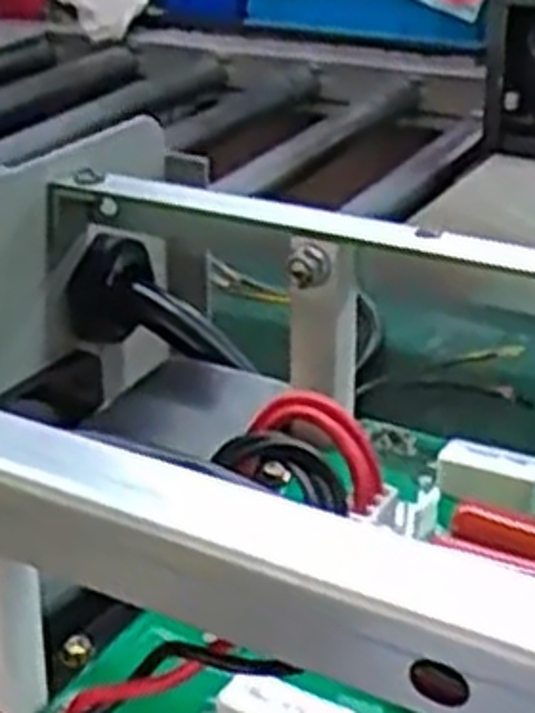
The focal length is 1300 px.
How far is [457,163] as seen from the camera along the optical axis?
1.539 meters

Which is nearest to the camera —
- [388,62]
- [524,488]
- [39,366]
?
[524,488]

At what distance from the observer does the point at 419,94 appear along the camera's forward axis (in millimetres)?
1897

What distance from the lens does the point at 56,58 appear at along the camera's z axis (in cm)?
219.5

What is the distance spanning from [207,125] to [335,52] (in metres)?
0.434

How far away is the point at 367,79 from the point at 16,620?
1.829 metres

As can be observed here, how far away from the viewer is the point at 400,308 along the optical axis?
1.017 meters

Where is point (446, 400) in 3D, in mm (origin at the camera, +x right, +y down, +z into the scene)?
(122, 30, 894)

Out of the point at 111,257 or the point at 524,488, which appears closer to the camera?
the point at 524,488

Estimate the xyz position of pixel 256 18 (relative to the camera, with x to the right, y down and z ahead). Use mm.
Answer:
(-17, -551, 2131)

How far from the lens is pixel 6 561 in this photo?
20.3 centimetres

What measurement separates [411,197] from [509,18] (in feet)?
0.720

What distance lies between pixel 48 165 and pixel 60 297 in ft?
0.114

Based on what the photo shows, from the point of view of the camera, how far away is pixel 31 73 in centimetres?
214.8

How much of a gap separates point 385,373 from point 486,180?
1.746 ft

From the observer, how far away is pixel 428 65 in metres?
1.993

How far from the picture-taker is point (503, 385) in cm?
91.1

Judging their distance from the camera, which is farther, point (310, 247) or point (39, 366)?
point (39, 366)

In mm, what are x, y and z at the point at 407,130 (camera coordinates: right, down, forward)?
(200, -321, 1865)

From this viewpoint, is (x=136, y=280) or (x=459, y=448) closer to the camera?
(x=459, y=448)

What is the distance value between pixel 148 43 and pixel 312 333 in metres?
1.931

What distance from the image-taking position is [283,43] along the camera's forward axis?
2.080 meters

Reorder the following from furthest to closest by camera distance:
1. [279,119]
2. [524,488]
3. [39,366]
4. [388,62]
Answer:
[388,62] → [279,119] → [39,366] → [524,488]
